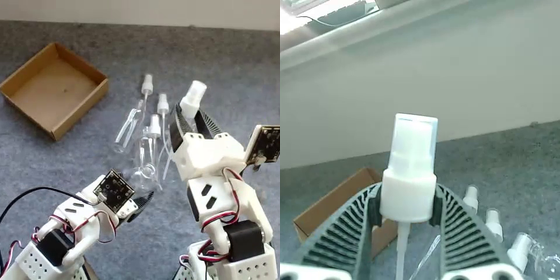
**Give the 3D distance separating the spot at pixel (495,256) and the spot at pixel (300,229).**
around 0.439 metres

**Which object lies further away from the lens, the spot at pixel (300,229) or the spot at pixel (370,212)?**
the spot at pixel (300,229)

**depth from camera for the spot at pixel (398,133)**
around 0.112 metres

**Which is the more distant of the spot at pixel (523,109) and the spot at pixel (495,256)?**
the spot at pixel (523,109)

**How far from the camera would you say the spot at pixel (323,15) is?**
around 0.430 metres

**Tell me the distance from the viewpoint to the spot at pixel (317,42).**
around 0.440 metres

